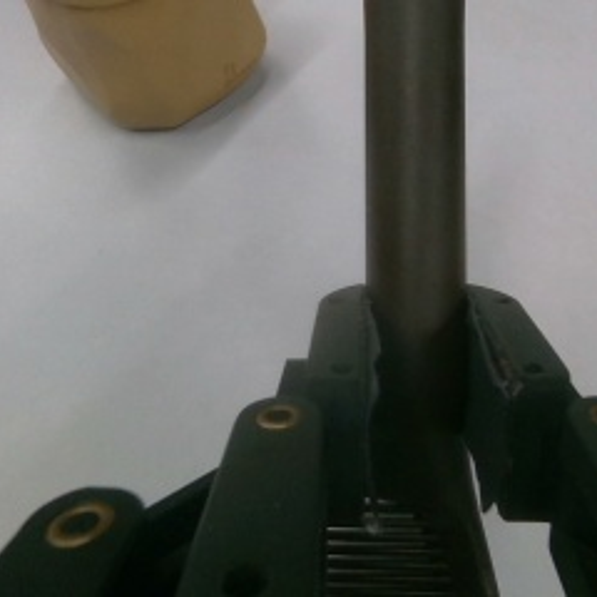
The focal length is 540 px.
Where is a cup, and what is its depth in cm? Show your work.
Location: (150, 55)
Edges: (58, 65), (257, 65)
Size in pixels = 257 - 58 = 199 px
True size ≈ 7.5 cm
Distance from the camera = focal length * true size / size in pixels = 540 * 7.5 / 199 = 20.4 cm
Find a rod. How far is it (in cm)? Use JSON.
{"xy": [414, 162], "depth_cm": 7.9}
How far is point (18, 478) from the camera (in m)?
0.16
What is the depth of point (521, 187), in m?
0.23
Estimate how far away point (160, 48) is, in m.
0.19
